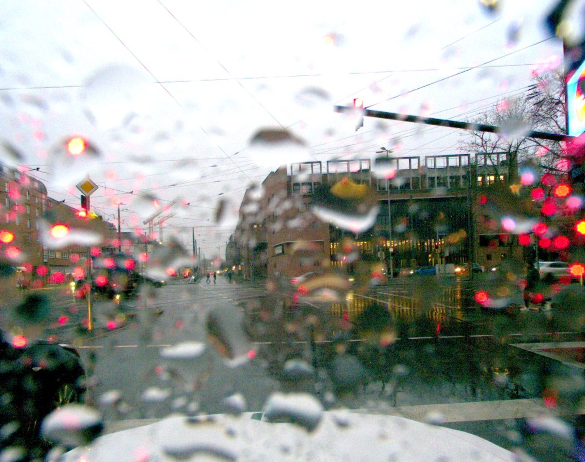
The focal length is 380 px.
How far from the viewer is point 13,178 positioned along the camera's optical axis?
9694 millimetres

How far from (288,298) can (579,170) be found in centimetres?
1943

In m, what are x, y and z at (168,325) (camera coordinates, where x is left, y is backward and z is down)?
(3.59, -10.69, 2.70)

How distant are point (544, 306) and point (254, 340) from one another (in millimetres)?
11285

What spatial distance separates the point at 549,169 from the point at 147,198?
1329 centimetres

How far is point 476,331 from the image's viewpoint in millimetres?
8916

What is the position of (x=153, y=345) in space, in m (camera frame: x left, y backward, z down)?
(2.86, -7.53, 2.30)

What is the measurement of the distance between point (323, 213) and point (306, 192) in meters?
4.78

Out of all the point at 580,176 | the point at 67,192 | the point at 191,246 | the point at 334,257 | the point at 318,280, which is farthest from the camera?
the point at 334,257

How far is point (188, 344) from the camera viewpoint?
744 cm

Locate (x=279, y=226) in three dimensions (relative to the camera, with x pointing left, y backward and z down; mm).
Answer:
(2559, -71426, -674)

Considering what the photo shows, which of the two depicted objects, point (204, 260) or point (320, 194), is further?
point (320, 194)

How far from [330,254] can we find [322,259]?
1492 millimetres

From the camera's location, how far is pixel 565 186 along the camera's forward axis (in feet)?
44.1

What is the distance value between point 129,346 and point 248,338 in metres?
2.52

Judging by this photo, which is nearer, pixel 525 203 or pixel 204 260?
pixel 525 203

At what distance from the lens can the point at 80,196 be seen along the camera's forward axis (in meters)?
10.4

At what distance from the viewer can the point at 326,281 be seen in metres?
27.9

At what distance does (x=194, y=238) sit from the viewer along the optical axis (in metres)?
57.0

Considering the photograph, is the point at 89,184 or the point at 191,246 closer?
the point at 89,184

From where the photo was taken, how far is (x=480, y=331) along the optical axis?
29.2 feet

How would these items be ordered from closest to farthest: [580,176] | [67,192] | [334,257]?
[67,192] → [580,176] → [334,257]

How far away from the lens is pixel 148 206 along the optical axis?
36.5 ft
